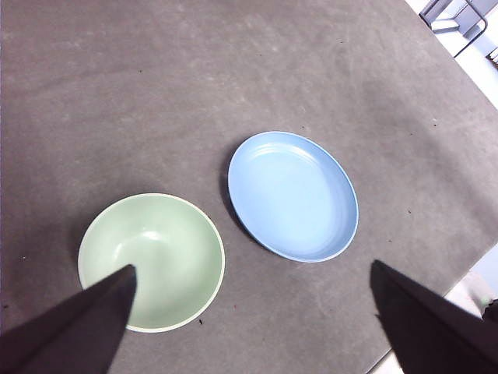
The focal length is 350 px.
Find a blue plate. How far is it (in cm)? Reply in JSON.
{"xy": [292, 196], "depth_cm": 50.6}
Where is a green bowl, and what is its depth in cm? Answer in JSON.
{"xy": [158, 233], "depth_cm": 40.2}
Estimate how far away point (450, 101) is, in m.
0.826
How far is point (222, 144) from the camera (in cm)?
50.9
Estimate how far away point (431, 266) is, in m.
0.554
